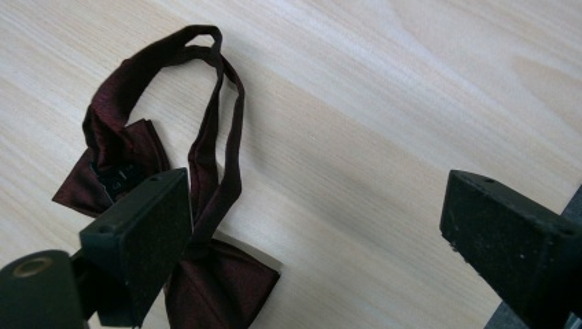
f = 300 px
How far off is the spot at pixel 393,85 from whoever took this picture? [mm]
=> 157 mm
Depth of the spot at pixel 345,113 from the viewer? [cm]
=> 16.0 cm
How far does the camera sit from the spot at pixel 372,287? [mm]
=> 161 mm
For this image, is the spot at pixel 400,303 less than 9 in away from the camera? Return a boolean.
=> True
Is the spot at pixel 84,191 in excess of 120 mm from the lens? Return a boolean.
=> True
